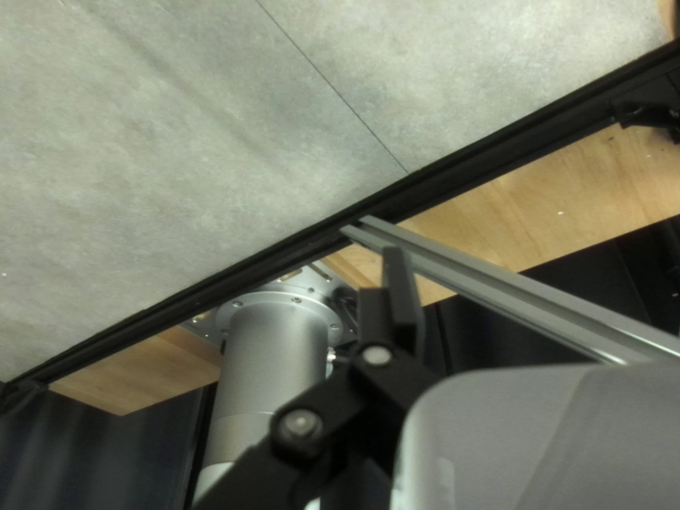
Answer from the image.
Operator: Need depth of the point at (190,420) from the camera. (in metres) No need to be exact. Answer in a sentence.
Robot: Relative to the camera, the point at (190,420) sits at a depth of 0.85 metres.
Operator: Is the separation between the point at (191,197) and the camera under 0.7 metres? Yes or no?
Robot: Yes
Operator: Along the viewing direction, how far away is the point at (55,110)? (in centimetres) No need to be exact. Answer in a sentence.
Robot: From the lens, the point at (55,110) is about 32 centimetres away.
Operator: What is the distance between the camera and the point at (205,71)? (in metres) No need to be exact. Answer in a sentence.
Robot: From the lens, the point at (205,71) is about 0.30 metres away.
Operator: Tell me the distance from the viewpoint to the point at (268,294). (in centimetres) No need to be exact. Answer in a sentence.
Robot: The range from the camera to the point at (268,294) is 47 centimetres.
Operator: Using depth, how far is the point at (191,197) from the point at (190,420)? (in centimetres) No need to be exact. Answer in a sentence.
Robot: Between the point at (191,197) and the point at (190,420), the distance is 59 centimetres.
